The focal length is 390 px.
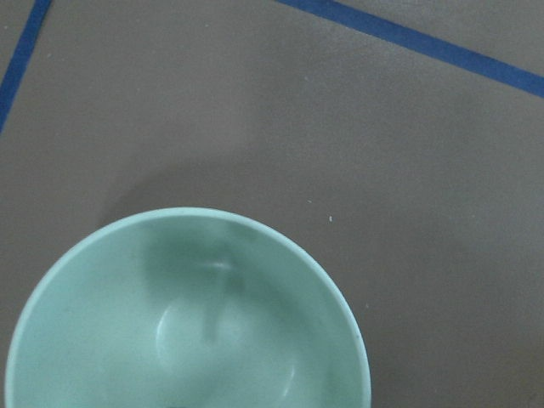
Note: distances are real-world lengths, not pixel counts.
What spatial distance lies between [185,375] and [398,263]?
11.9 cm

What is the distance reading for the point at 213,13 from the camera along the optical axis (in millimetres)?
203

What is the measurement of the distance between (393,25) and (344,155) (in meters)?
0.071

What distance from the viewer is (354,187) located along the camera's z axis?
7.85 inches

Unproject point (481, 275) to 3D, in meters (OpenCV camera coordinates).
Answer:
(0.105, 0.037, 0.197)

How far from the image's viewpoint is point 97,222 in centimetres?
20.2

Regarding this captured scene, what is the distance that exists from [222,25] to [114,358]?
171mm

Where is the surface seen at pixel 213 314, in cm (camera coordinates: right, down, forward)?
(-3.0, 5.6, 19.6)

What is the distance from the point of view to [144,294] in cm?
18.5

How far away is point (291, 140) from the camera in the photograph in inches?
7.89

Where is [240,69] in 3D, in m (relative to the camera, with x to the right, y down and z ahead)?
(-0.017, -0.069, 0.202)

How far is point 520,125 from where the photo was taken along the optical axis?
198 mm

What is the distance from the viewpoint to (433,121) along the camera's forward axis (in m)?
0.199

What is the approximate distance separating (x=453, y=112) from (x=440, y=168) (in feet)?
0.096

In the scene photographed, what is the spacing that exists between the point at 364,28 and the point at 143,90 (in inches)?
4.64

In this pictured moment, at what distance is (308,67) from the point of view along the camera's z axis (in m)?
0.201

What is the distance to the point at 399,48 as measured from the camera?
0.200 m

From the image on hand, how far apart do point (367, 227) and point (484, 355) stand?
87 millimetres
